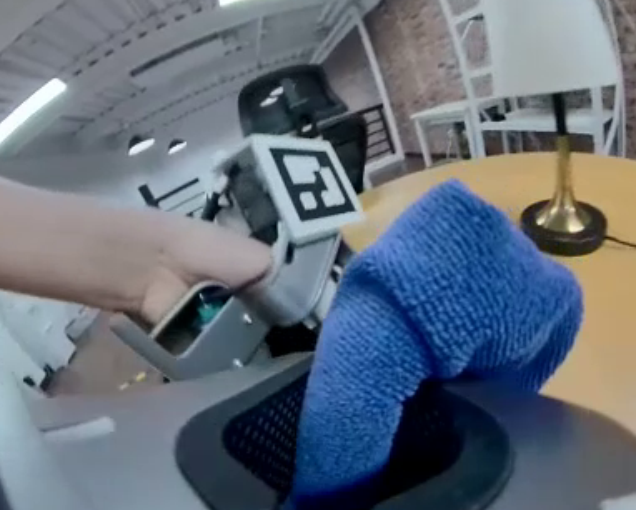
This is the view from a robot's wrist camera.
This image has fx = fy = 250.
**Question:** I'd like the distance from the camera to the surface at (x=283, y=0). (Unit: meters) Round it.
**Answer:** 2.3

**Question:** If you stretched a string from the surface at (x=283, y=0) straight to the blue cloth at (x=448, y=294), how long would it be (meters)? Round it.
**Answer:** 3.9

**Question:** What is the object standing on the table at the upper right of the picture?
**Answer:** A table lamp

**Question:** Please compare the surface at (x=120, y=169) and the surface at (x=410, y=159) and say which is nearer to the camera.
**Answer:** surface at (x=410, y=159)

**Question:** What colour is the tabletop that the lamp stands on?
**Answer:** Yellowish-orange

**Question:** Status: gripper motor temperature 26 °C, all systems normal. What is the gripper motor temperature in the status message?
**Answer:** 26 °C

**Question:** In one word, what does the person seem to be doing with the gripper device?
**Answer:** Holding

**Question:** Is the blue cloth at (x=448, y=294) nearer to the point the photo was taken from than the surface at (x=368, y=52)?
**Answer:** yes

